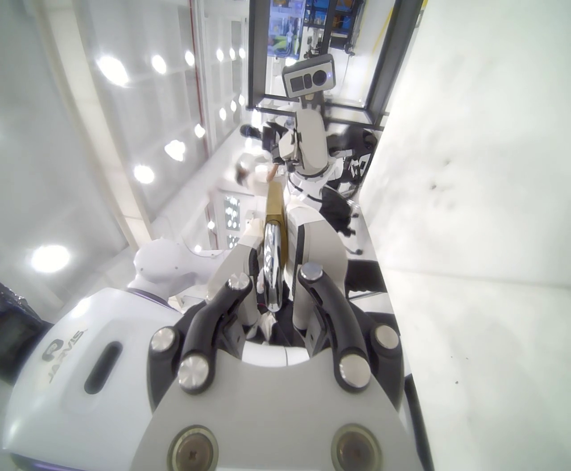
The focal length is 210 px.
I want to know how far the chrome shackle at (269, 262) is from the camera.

10.3 centimetres

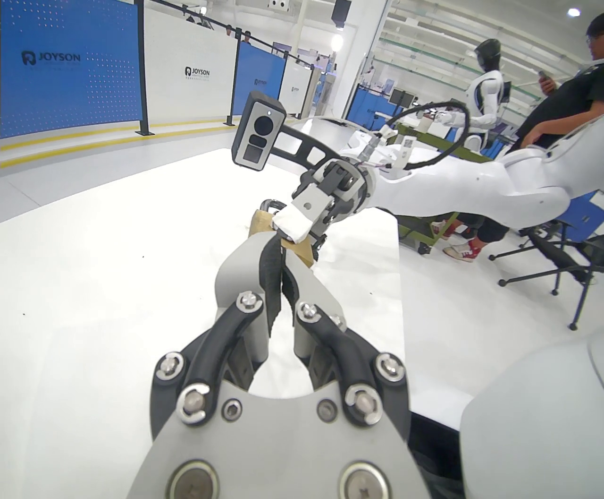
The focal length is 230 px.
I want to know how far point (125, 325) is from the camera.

24.0 centimetres

